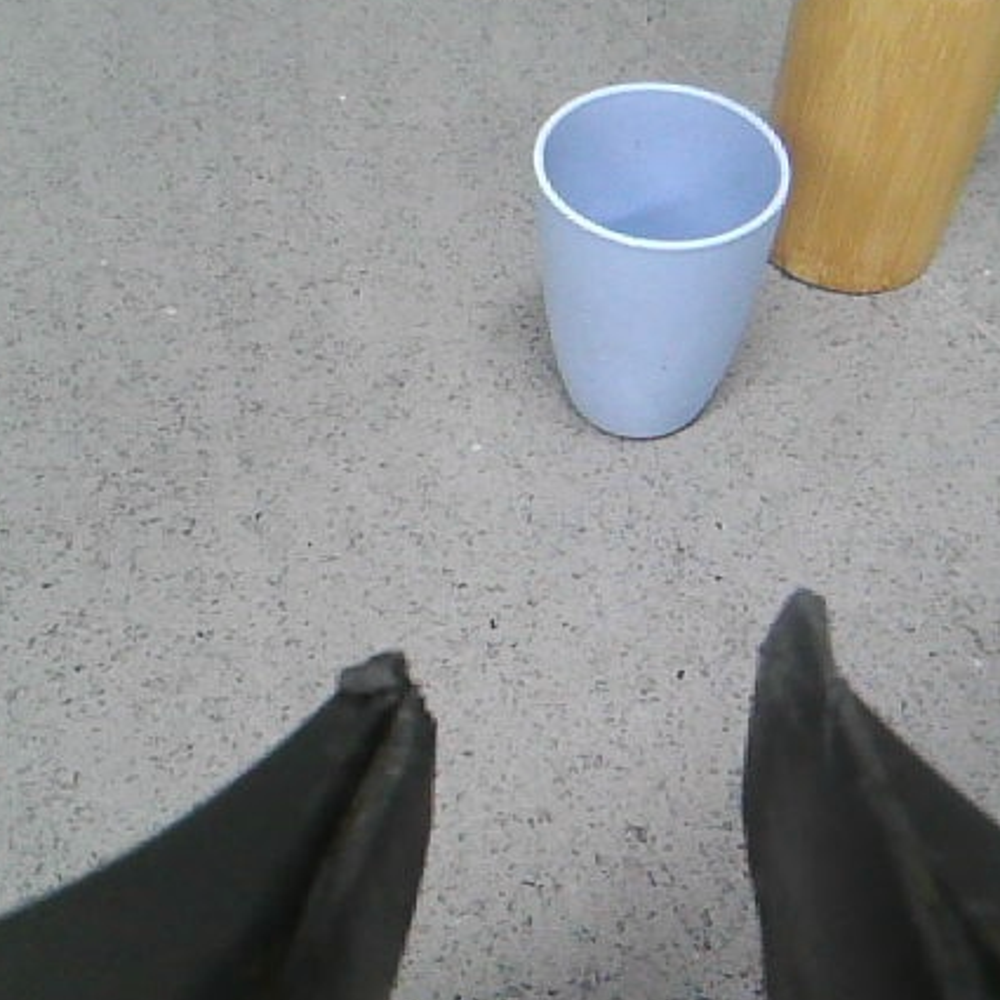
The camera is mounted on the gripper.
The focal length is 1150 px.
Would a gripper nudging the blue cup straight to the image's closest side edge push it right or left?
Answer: right
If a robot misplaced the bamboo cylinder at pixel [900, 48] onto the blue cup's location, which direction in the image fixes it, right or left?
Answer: right
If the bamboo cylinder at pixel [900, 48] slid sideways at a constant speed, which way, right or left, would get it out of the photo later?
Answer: left
